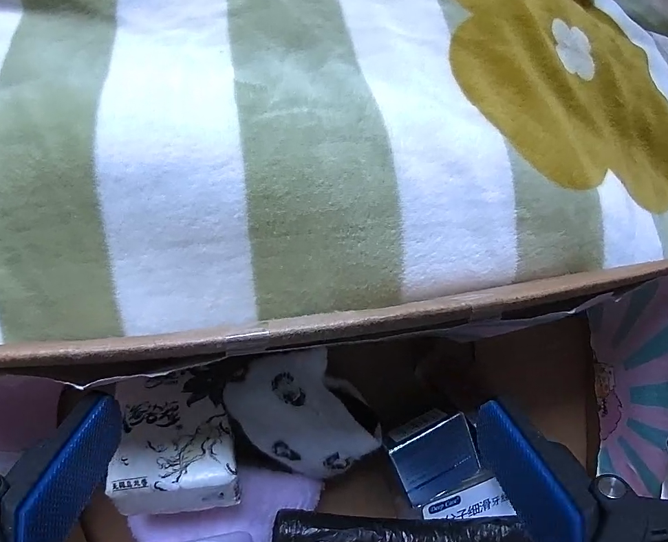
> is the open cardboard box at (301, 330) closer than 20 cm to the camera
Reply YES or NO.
YES.
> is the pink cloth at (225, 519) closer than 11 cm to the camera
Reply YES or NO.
NO.
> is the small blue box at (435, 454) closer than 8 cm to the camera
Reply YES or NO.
NO.
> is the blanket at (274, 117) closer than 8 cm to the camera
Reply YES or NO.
NO.
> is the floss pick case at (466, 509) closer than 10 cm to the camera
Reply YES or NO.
NO.
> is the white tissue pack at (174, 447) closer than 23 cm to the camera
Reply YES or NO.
YES.
